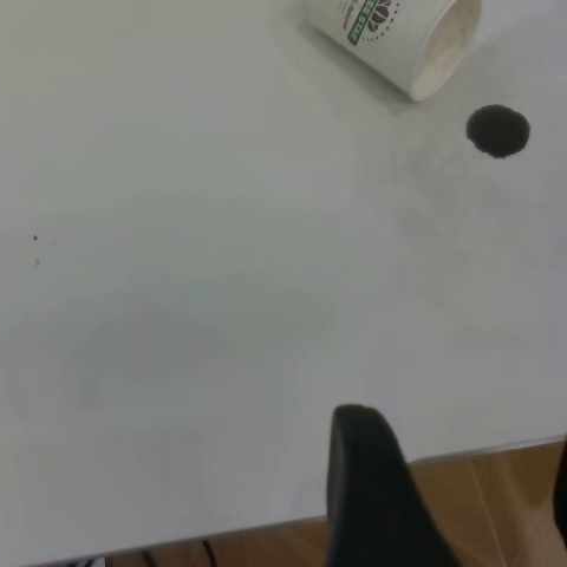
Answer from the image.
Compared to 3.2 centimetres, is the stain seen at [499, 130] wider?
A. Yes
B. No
A

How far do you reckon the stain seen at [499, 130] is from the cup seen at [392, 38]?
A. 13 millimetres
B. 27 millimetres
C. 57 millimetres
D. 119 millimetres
D

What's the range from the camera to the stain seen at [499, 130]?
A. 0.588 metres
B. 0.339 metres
A

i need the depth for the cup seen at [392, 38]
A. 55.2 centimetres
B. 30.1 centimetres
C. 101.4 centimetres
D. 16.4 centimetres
A

